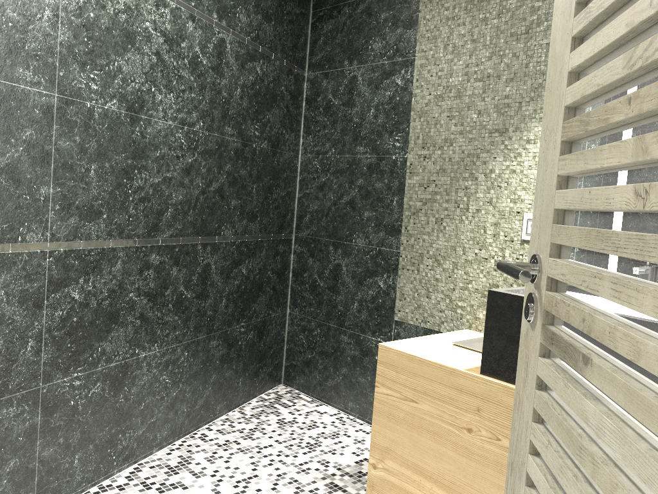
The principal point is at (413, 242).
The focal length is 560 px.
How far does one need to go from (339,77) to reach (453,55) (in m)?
0.95

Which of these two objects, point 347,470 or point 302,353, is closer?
point 347,470

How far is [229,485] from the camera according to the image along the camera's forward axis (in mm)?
2558

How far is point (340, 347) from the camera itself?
11.8 ft

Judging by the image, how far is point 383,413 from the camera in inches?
95.6

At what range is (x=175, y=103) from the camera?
2.68 metres

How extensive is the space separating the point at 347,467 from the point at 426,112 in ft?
6.33

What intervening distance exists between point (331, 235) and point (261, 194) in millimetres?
512

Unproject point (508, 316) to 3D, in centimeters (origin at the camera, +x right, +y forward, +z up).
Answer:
(35, 204, -27)

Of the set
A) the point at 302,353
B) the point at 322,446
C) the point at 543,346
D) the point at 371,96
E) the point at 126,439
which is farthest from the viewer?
the point at 302,353

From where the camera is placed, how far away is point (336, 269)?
3644mm

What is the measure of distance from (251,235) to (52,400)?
58.0 inches

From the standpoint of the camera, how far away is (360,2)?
3.53 meters

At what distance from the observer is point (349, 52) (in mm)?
3589

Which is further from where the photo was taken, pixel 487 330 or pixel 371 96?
pixel 371 96

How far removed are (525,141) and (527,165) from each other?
0.38ft

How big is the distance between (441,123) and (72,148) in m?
1.75

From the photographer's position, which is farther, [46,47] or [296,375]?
[296,375]

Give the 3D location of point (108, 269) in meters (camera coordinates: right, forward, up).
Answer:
(-1.30, 2.39, -0.11)

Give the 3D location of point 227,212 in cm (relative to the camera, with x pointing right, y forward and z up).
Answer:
(-105, 318, 17)

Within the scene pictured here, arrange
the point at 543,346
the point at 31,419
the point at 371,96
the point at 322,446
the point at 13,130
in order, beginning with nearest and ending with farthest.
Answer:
the point at 543,346
the point at 13,130
the point at 31,419
the point at 322,446
the point at 371,96

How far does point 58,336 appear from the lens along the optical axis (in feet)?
7.18

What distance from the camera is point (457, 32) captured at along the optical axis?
118 inches
